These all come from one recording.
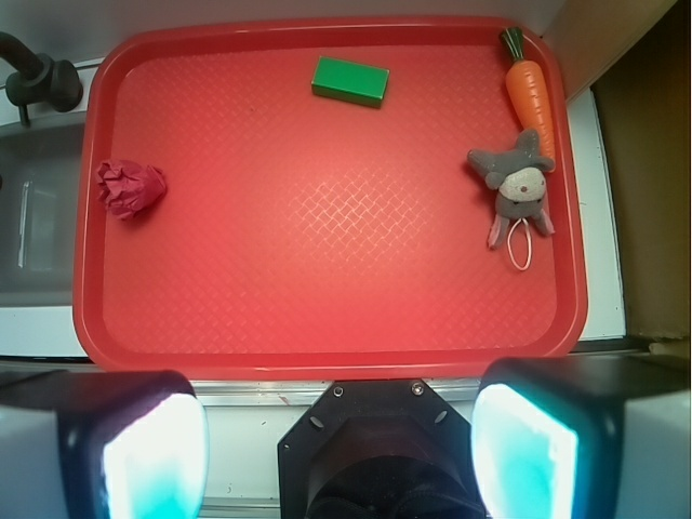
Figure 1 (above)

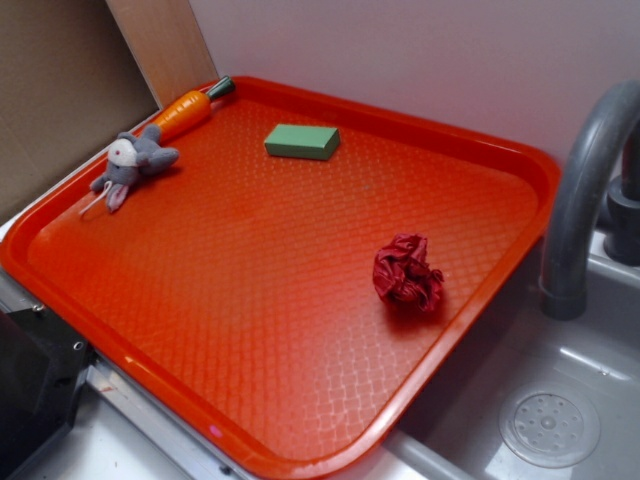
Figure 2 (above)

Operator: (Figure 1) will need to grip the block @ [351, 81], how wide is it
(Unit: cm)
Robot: 3.4 cm
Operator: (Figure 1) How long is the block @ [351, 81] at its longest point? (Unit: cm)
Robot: 6.3 cm
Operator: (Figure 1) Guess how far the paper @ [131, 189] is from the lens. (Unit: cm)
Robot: 26.9 cm
